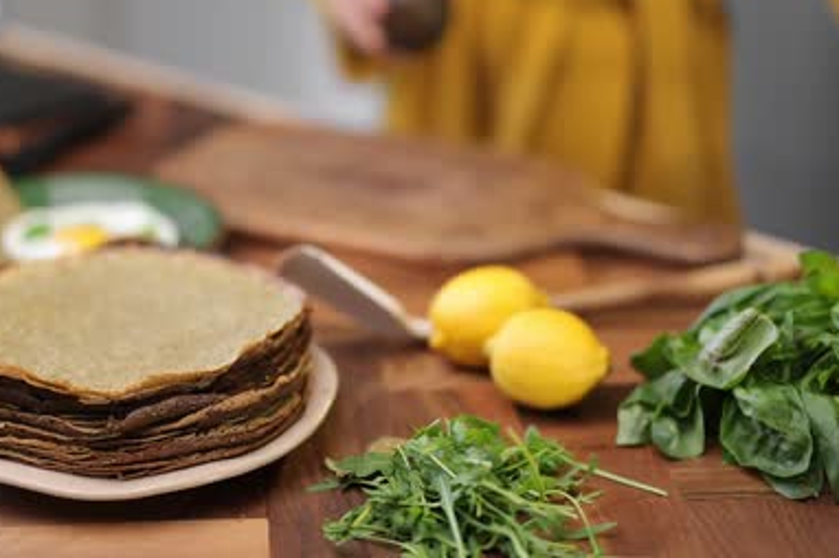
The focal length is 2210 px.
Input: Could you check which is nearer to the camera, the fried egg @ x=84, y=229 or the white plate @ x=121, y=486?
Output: white plate
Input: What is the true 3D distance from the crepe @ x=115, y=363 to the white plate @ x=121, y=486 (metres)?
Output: 0.08
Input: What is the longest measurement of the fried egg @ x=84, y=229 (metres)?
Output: 0.12
